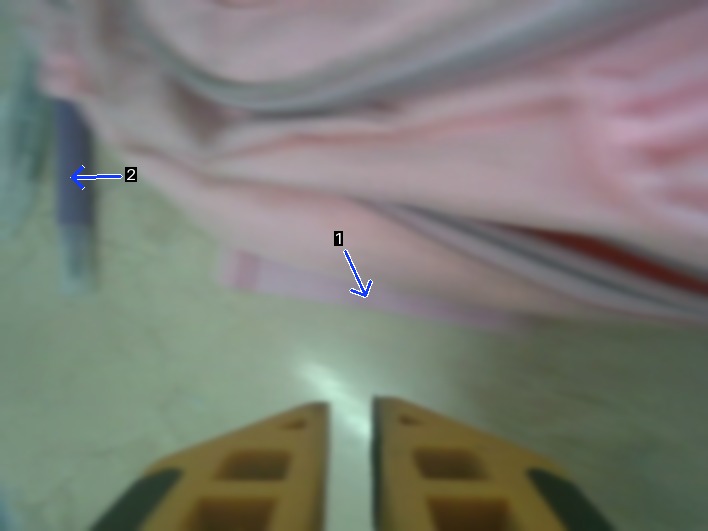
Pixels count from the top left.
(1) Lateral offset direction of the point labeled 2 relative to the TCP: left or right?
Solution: left
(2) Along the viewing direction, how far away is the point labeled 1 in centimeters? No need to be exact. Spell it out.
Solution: fourteen centimetres
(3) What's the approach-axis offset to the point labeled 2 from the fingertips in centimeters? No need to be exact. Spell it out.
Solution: fifteen centimetres
